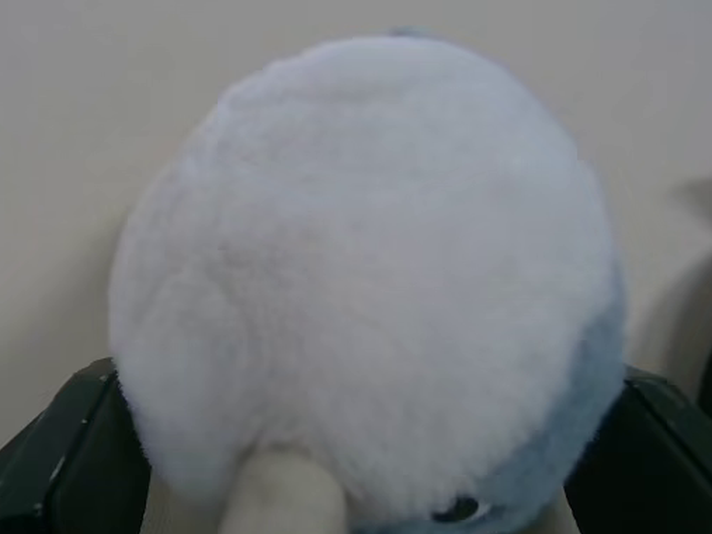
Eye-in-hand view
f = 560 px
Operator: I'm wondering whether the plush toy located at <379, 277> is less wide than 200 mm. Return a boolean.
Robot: True
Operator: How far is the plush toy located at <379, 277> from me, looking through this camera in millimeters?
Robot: 63
